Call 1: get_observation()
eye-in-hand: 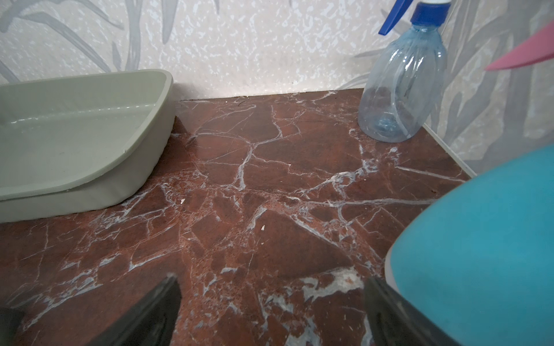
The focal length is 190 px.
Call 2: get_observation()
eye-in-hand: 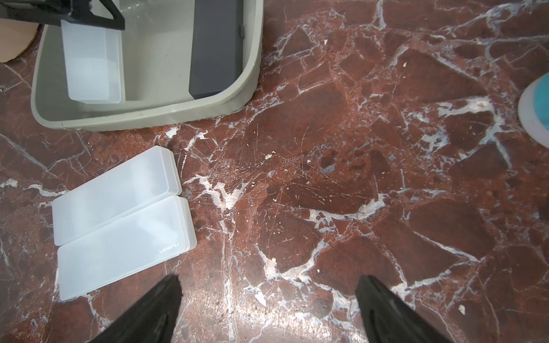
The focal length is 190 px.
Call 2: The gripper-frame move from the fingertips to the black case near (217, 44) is 2.9 in left, 4.6 in up and 9.7 in forward.
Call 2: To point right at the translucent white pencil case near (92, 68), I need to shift 9.8 in left and 3.5 in up.
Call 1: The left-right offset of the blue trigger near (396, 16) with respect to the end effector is 4.7 in right.
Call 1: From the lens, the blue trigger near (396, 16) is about 7.4 in away.
